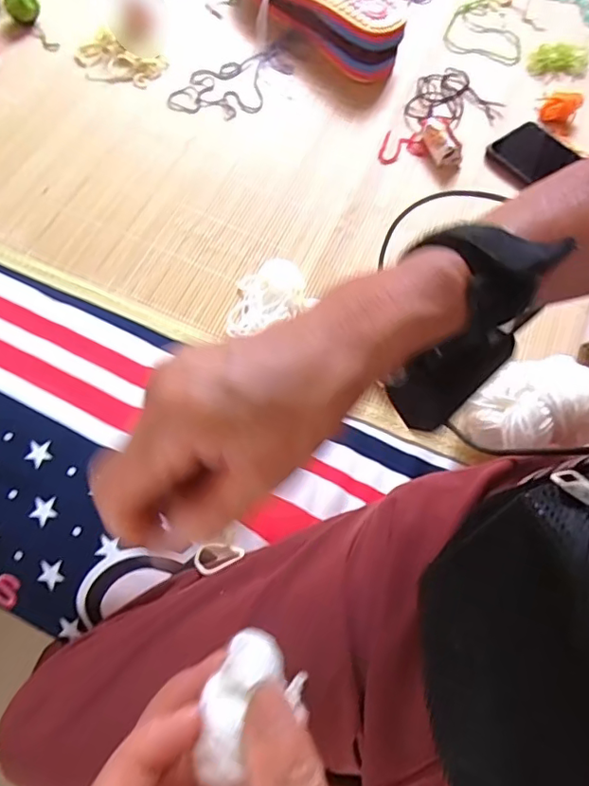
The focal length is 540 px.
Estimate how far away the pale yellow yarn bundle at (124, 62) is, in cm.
65.7
